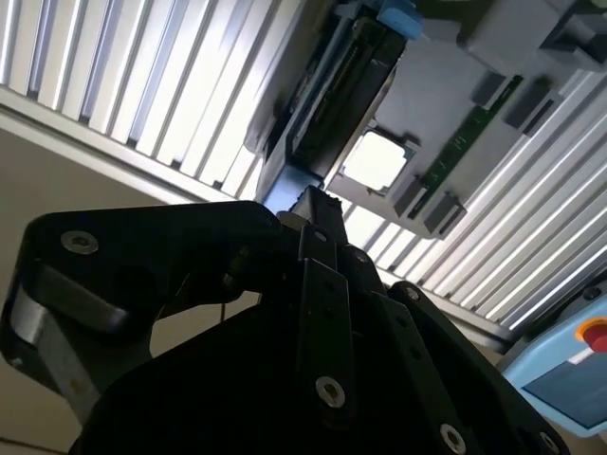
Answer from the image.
Prompt: Tell me how far into the scene pixel <80, 243> sits, measured from the camera.
[1] 0.046 m
[2] 0.074 m
Response: 2

Prompt: How far back from the lens is the disk located at <332, 105>?
[1] 0.093 m
[2] 0.155 m
[3] 0.260 m
Response: 2

Prompt: How far off is the disk located at <332, 105> from pixel <241, 231>?
[1] 0.040 m
[2] 0.011 m
[3] 0.021 m
[4] 0.079 m
Response: 4

Prompt: Could you figure out which of pixel <419, 278> and pixel <229, 51> is farther away?
[1] pixel <229, 51>
[2] pixel <419, 278>
Response: 2

Prompt: If I'm looking through this camera, how far away is pixel <512, 294>?
[1] 0.171 m
[2] 0.110 m
[3] 0.266 m
[4] 0.414 m
Response: 4

